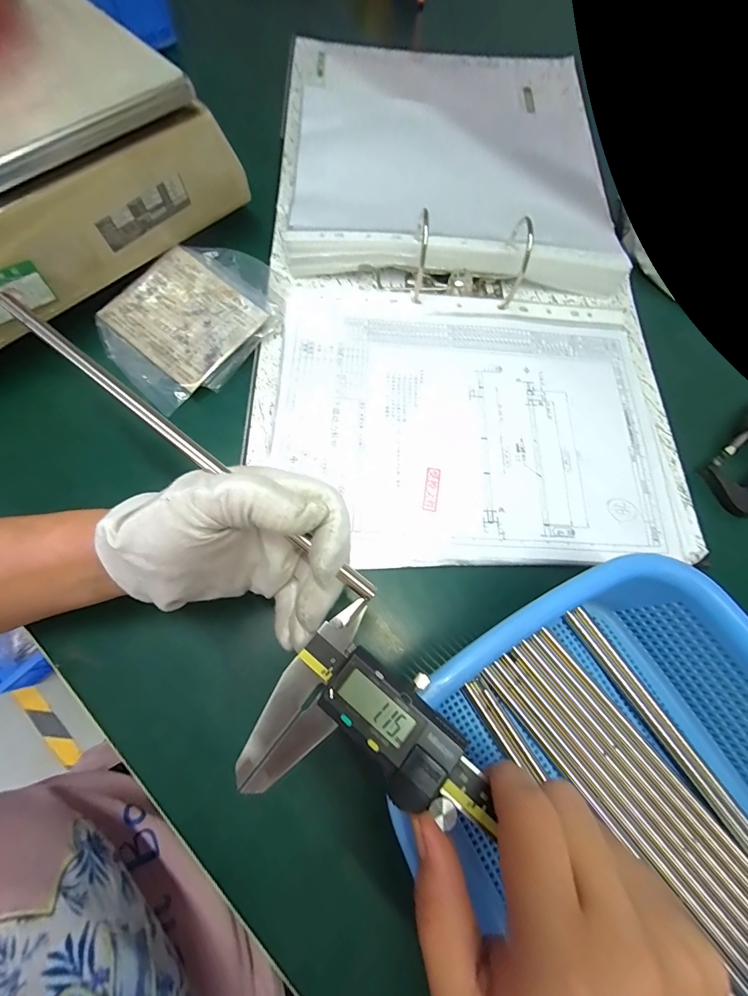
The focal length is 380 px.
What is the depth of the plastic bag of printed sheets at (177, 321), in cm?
31.5
